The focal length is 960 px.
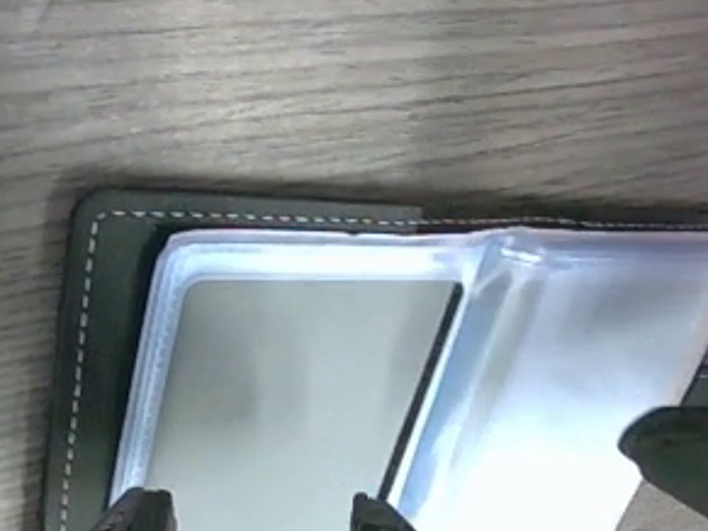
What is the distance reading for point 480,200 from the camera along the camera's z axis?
0.177 meters

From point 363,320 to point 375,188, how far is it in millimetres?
23

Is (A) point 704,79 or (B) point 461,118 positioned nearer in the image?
(B) point 461,118

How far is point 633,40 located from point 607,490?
105 mm

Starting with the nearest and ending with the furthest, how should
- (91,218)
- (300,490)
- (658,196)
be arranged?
(91,218) → (300,490) → (658,196)

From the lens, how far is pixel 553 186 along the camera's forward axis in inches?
7.28

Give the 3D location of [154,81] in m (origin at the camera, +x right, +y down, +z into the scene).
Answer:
(-0.028, -0.025, 0.134)

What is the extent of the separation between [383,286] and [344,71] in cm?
3.7

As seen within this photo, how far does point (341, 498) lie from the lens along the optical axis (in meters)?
0.185

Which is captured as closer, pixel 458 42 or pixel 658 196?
pixel 458 42

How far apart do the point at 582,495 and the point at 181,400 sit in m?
0.111

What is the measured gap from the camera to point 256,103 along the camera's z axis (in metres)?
0.144

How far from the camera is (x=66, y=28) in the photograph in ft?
0.408

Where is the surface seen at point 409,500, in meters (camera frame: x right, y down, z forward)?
(0.012, 0.048, 0.194)

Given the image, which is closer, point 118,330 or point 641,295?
point 118,330

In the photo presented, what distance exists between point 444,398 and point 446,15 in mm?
70

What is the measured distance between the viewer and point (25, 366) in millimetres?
142

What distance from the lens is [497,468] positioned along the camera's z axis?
201 millimetres

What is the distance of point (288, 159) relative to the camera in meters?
0.151

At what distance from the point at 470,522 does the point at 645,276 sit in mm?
63

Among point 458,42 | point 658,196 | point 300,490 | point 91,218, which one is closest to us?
point 91,218

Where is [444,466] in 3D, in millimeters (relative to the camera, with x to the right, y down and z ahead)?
(18, 41, 193)

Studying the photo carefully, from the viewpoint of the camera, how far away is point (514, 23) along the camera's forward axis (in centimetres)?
16.3
